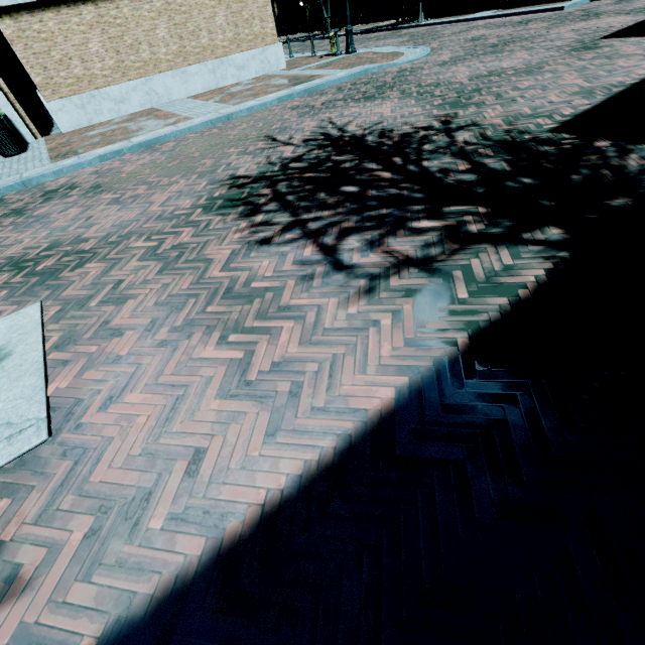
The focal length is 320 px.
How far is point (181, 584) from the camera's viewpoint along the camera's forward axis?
1.49m

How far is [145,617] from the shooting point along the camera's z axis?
1422mm

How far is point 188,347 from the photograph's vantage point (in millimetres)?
2613

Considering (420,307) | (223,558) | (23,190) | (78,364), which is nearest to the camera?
(223,558)

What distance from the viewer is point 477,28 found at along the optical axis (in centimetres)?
1440

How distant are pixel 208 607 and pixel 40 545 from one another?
1.04 meters

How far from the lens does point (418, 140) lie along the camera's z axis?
523 centimetres

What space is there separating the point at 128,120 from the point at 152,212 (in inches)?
351

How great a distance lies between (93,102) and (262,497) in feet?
49.3

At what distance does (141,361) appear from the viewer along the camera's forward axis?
2584mm

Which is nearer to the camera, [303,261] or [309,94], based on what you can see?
[303,261]

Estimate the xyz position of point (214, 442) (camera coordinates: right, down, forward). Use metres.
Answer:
(-0.66, 0.73, 1.97)

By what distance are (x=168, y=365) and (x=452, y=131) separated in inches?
218

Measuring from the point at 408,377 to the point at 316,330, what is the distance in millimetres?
800

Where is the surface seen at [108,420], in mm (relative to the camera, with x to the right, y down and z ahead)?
(-1471, 675, 2215)

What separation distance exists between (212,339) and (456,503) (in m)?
2.02

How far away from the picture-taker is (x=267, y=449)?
1.88m

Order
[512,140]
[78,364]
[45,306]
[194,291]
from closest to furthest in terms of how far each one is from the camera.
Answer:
1. [78,364]
2. [194,291]
3. [45,306]
4. [512,140]

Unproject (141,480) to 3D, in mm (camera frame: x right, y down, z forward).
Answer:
(-1051, 917, 1874)

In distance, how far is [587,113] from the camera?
490cm

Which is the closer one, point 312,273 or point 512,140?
point 312,273

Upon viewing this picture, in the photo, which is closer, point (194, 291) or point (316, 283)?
point (316, 283)

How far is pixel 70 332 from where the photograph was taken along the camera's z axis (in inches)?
119
